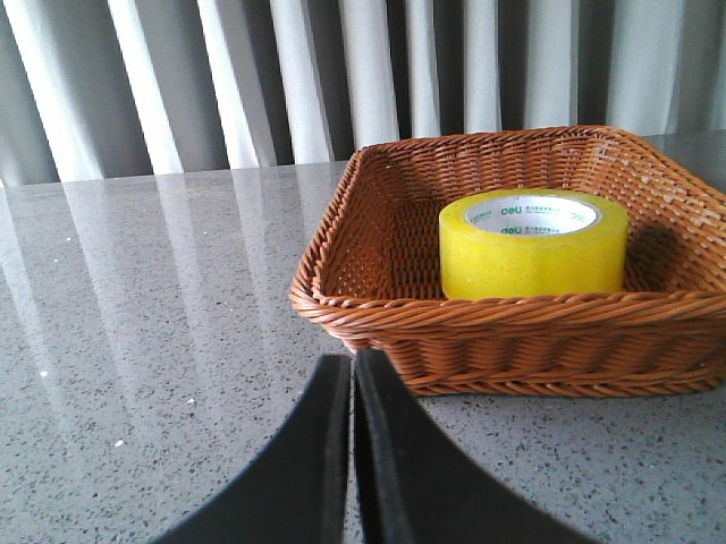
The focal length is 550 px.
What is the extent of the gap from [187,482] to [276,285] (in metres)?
0.191

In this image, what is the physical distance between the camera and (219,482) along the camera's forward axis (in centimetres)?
25.1

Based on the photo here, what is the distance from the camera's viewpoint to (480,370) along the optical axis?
0.899 feet

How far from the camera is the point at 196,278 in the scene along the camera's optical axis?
0.454 metres

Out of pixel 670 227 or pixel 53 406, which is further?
pixel 670 227

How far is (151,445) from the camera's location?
27.8 cm

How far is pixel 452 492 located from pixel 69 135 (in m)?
0.824

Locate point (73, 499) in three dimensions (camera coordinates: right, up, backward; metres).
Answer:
(-0.130, -0.113, -0.251)

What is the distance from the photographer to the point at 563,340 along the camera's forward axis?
0.828ft

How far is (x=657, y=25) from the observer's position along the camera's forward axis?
657 millimetres

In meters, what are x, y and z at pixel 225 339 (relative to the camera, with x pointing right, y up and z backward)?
(-0.090, -0.060, -0.363)

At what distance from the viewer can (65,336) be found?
39.0 centimetres

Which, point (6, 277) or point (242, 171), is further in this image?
point (242, 171)

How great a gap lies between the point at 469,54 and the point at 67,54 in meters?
0.514

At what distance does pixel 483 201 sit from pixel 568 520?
0.686ft

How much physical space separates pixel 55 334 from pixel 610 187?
0.438m

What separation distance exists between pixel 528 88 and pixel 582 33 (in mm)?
88

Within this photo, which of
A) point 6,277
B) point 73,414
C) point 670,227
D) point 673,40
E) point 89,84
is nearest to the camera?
point 73,414

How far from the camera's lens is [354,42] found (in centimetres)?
70.6

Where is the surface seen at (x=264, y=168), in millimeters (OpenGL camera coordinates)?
(-136, 108, -766)

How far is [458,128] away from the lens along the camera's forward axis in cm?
75.5

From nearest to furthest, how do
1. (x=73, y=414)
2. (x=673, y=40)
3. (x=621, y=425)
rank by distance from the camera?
(x=621, y=425)
(x=73, y=414)
(x=673, y=40)

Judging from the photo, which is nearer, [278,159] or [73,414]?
[73,414]
